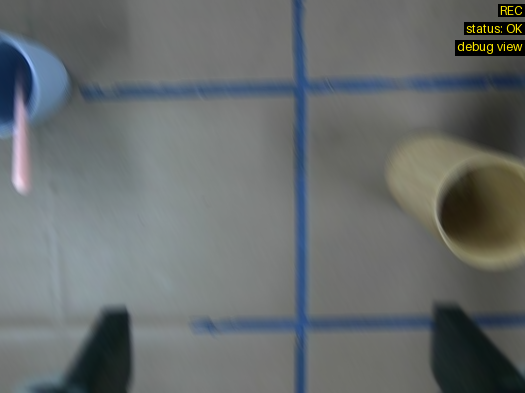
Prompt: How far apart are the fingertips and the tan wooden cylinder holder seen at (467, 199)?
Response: approx. 362 millimeters

